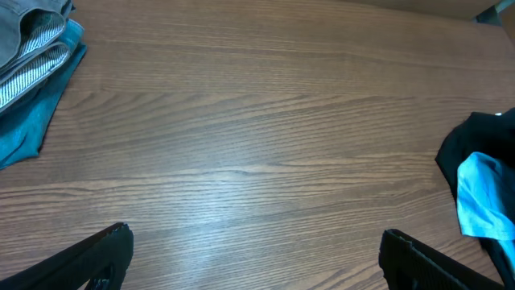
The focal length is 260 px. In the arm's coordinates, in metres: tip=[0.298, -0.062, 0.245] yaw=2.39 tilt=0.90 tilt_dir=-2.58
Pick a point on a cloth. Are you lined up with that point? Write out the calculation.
Cloth: pixel (26, 117)
Going straight down, the gripper lands at: (192, 251)
Offset right in the picture ≈ -0.201 m
Offset up in the picture ≈ 0.135 m
Picture right, in the arm's axes = (cos(yaw), sin(yaw)) = (cos(2.39), sin(2.39)) = (-0.731, 0.683)
Picture up, in the arm's axes = (-sin(yaw), cos(yaw)) = (-0.683, -0.731)
Move = offset right * picture right + offset up * picture up = -0.201 * (-0.731, 0.683) + 0.135 * (-0.683, -0.731) = (0.055, -0.236) m
New position = tip + move = (0.298, -0.062) + (0.055, -0.236) = (0.353, -0.298) m
Length of the move = sqrt(0.055^2 + (-0.236)^2) = 0.242 m
Lined up (within 0.02 m)? 0.242 >= 0.02, so no
